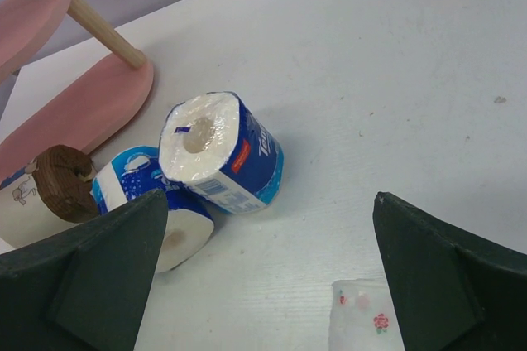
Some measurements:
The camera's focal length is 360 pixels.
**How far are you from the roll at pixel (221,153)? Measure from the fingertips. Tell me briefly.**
20.1 centimeters from the fingertips.

